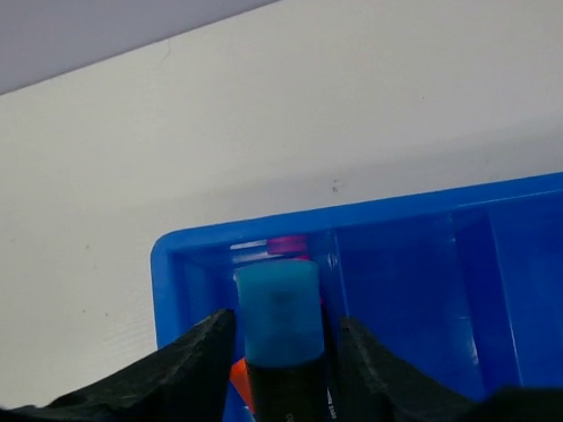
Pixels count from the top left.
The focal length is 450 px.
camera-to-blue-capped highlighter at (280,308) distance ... 146 mm.
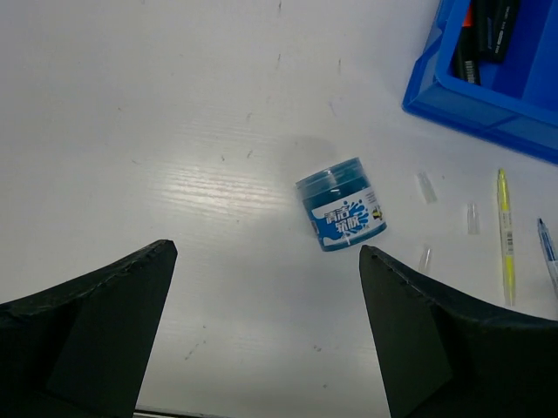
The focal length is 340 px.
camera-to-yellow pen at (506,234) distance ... 356 mm.
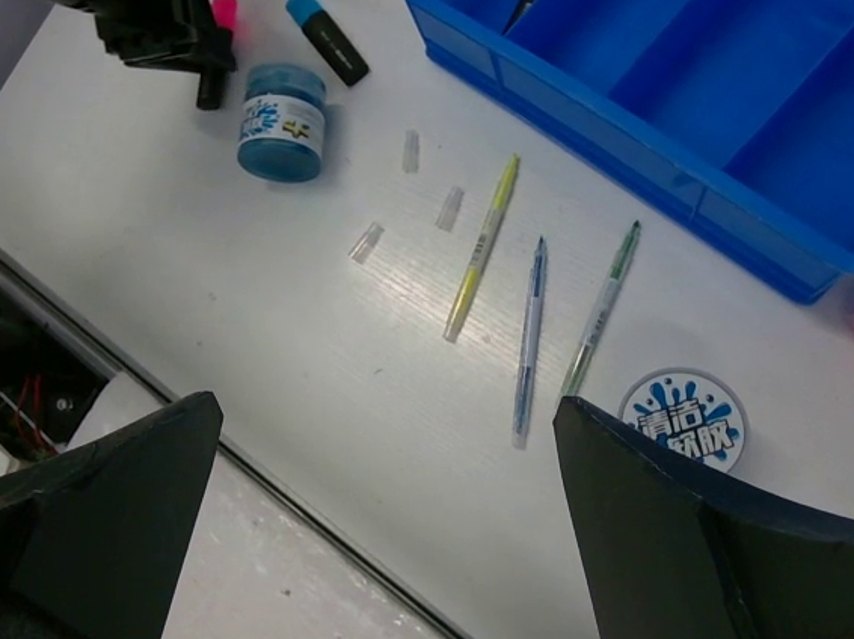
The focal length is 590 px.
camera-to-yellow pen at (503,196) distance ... 426 mm.
